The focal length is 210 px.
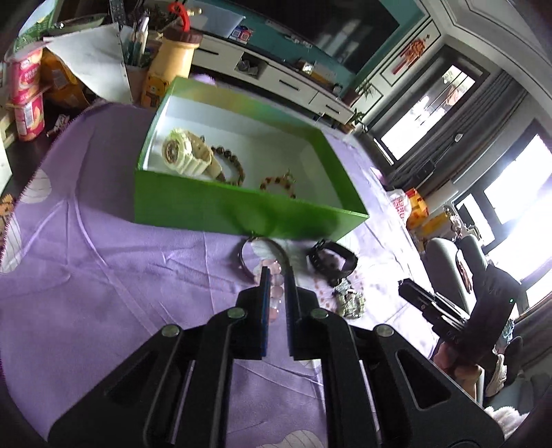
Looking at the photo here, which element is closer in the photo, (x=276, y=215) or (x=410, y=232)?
(x=276, y=215)

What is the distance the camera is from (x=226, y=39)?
1.177m

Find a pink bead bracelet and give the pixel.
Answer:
(276, 293)

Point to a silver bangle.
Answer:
(266,250)

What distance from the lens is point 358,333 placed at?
2.83 inches

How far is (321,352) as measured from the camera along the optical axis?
2.63 inches

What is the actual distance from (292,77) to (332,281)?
190.4 centimetres

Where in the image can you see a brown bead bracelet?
(231, 165)

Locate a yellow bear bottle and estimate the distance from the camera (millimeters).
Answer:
(171, 65), 219 millimeters

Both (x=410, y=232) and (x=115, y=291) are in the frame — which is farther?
(x=410, y=232)

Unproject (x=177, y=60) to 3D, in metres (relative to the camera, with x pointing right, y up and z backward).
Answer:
(-0.143, 0.228, -0.217)

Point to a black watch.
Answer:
(333, 260)

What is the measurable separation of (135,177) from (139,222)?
0.059 metres

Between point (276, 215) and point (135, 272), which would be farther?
point (276, 215)

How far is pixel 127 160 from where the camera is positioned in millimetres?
194

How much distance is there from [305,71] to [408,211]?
164.0 cm

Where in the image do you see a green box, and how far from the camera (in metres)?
(221, 207), 0.180 metres

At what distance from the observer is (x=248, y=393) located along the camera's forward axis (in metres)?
0.136

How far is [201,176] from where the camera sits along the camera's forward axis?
24.5cm

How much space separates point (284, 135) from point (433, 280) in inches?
44.19

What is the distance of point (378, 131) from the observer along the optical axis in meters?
2.740

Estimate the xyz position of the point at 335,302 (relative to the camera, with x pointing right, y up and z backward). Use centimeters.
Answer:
(7.7, -10.8, -25.2)

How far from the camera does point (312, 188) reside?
368 mm
